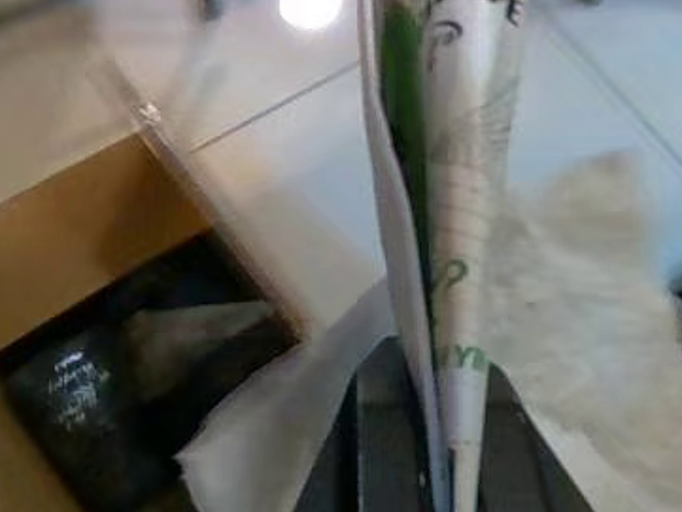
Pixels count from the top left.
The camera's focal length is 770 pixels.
[request] Tell me the distance from the viewpoint to the spot at pixel (x=603, y=23).
[reply] About 37.1 inches
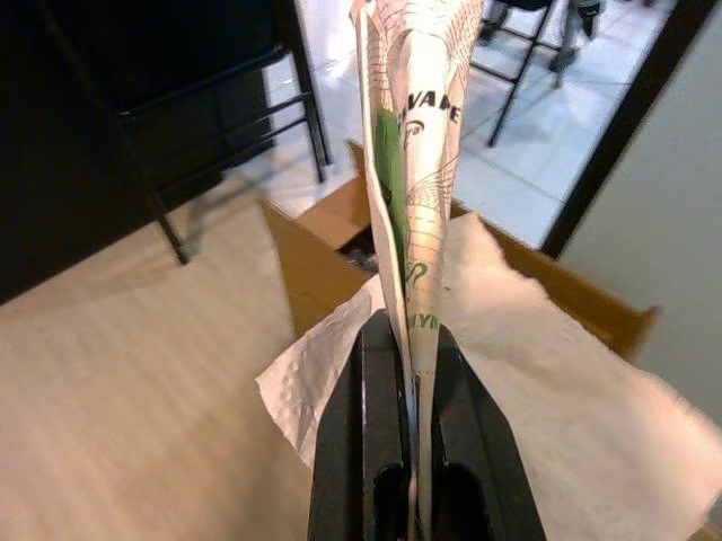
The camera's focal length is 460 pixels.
[request] Tell me the distance from the viewpoint to the spot at pixel (x=300, y=347).
[reply] About 4.8 inches
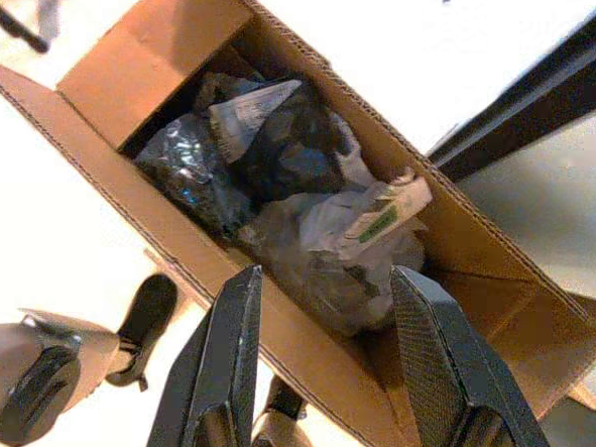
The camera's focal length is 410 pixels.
[request] Tell me the distance from the viewpoint to the spot at pixel (x=269, y=21).
[reply] About 12.7 inches
